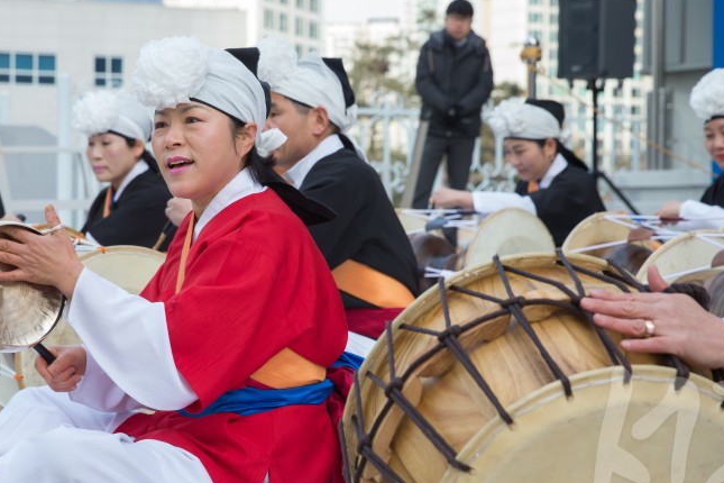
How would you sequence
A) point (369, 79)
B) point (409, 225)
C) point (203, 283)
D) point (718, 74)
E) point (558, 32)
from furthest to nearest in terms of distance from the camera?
point (369, 79), point (558, 32), point (409, 225), point (718, 74), point (203, 283)

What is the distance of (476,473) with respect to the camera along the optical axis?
1917 mm

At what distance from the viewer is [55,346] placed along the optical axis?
10.9 feet

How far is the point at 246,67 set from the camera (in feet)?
10.9

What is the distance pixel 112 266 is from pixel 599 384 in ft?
8.96

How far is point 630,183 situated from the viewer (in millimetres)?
11445

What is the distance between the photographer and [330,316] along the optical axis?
325cm

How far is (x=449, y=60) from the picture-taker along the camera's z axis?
9636mm

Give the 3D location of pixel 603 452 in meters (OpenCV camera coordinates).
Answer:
(0.36, 0.31, 1.94)

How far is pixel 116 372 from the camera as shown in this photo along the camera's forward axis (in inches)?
112

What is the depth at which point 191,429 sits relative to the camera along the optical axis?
126 inches

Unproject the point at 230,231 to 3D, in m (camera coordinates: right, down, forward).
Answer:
(-0.32, -0.02, 3.09)

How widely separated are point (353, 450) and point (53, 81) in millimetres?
74316

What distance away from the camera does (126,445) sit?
10.1 feet

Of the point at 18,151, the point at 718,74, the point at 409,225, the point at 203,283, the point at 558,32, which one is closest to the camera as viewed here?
the point at 203,283

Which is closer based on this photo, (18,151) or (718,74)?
(718,74)

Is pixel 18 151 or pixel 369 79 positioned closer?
pixel 18 151

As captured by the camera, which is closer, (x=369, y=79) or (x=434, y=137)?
(x=434, y=137)

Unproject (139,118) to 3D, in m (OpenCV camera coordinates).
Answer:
(-1.04, -0.58, 5.98)

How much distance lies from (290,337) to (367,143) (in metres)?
8.93

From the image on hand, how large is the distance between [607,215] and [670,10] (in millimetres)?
7932

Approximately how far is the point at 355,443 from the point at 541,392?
43 centimetres

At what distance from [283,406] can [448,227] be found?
392 cm
